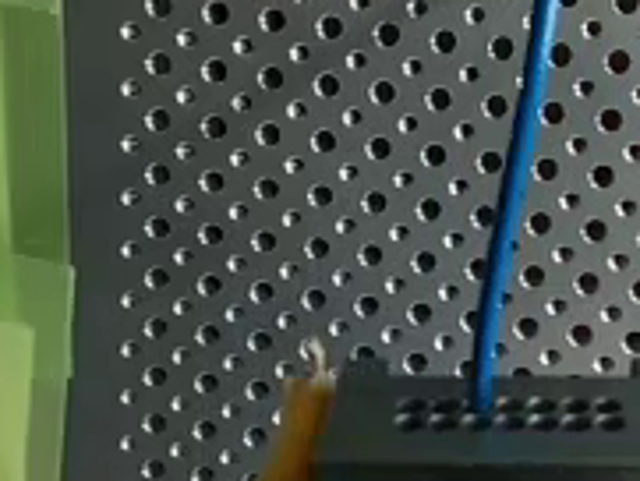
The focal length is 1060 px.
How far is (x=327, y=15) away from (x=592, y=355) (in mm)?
154

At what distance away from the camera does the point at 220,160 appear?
1.302 feet

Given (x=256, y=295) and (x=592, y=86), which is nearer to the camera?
(x=592, y=86)

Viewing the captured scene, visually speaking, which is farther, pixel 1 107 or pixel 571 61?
pixel 1 107

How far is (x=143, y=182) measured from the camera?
0.406 meters

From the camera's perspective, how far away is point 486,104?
37.1cm

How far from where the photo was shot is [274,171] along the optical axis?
393 millimetres

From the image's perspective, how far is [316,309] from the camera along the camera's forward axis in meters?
0.407

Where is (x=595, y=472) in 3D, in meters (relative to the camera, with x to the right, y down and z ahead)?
(0.028, 0.024, 0.105)

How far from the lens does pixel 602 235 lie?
0.395 m

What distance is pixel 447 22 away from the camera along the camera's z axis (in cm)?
36.4

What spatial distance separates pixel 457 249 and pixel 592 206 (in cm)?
5.1

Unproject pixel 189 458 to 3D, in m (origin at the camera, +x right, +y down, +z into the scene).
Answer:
(-0.051, 0.086, 0.434)

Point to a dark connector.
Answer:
[510,458]

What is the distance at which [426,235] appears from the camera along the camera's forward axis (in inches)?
15.18

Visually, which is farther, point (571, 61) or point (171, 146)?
point (171, 146)

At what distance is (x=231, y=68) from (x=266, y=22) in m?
0.020

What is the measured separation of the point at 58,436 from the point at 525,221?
20.7 cm
